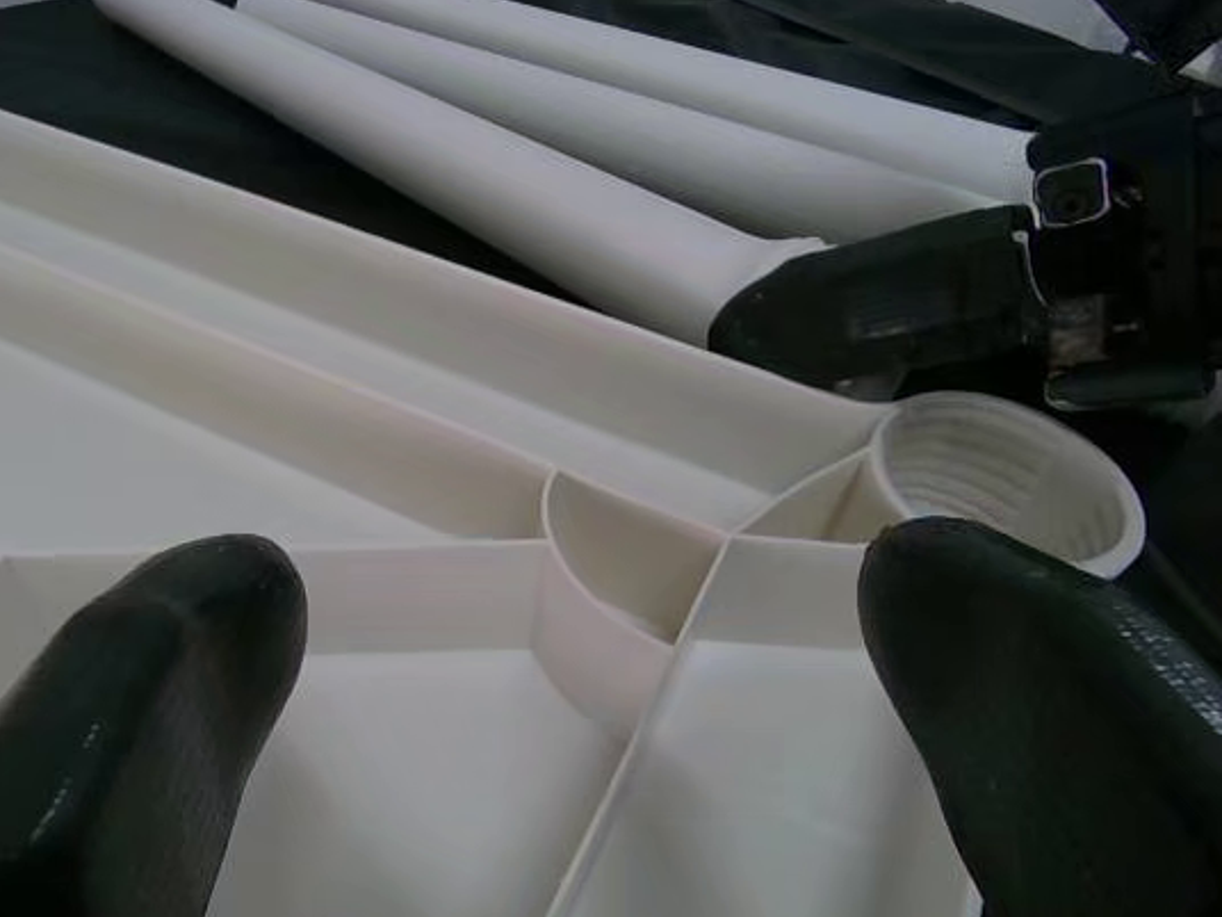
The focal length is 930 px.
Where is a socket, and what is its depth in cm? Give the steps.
Location: (1004, 468)
Endpoints: (865, 461), (1136, 497)
Span in pixels = √((1136 − 865)² + (497 − 461)²) = 273 px
Actual span ≈ 5.6 cm
Distance from the camera = focal length × actual span ÷ span in pixels = 930 × 5.6 ÷ 273 = 19.1 cm
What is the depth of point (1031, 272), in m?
0.186
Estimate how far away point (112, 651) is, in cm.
6.8
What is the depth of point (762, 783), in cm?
15.0
